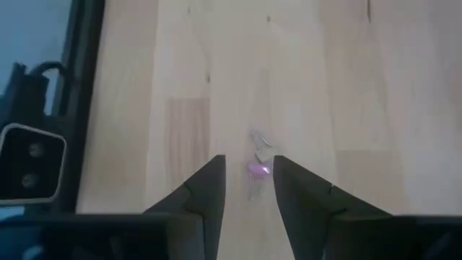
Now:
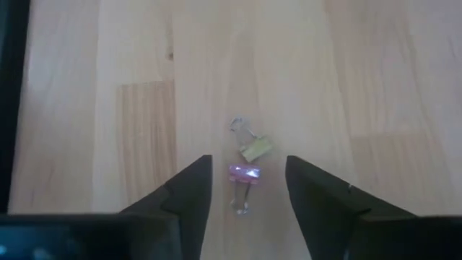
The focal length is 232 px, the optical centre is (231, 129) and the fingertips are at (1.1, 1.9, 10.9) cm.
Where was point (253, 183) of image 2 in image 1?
[264, 178]
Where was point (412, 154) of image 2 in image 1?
[379, 167]
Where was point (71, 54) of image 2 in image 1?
[132, 72]
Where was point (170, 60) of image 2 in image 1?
[208, 83]
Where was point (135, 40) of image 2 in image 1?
[182, 65]
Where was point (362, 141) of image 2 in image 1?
[344, 154]
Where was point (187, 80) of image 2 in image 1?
[220, 99]
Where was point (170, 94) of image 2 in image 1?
[206, 109]
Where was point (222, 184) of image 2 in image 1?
[242, 177]
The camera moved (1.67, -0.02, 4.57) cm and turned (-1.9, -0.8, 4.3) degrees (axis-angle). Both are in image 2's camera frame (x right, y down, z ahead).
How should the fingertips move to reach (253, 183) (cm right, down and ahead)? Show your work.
Same point in image 1: (264, 178)
Lens distortion: small
With the camera's turn undone = (264, 178) rotated by (1.9, 0.8, -4.3) degrees = (270, 167)
Parallax in x = 270 - 253 = 17 px
Pixels from centre = 270 - 231 = 39 px
Depth = (focal length * move right - pixels from centre * move ahead) / parallax = (232 * 1.67 - 39 * 4.57) / 17 = (387.44 - 178.23) / 17 = 209.21 / 17 = 12.3 cm
Right of the camera = (x - centre x) * depth / focal length = (253 - 231) * 12.3 / 232 = 1.2 cm
Down from the camera = (y - centre y) * depth / focal length = (183 - 129) * 12.3 / 232 = 2.9 cm
From the fingertips = (right, down, depth) - fingertips = (1.2, 2.9, 12.3) - (1.1, 1.9, 10.9) = (0.1, 1.0, 1.4) cm
If I closed now, would that point be between the fingertips? maybe
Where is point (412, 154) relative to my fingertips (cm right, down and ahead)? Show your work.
Same point in image 1: (379, 167)
Lens distortion: small
With the camera's turn undone = (379, 167) rotated by (1.9, 0.8, -4.3) degrees = (385, 148)
Parallax in x = 385 - 412 = -27 px
Pixels from centre = 385 - 231 = 154 px
Depth = (focal length * move right - pixels from centre * move ahead) / parallax = (232 * 1.67 - 154 * 4.57) / (-27) = (387.44 - 703.78) / (-27) = -316.34 / (-27) = 11.7 cm
Right of the camera: about 9.3 cm
Down from the camera: about 1.3 cm
From the fingertips = (right, down, depth) - fingertips = (9.3, 1.3, 11.7) - (1.1, 1.9, 10.9) = (8.2, -0.6, 0.8) cm
If I closed now, would that point be between the fingertips? no
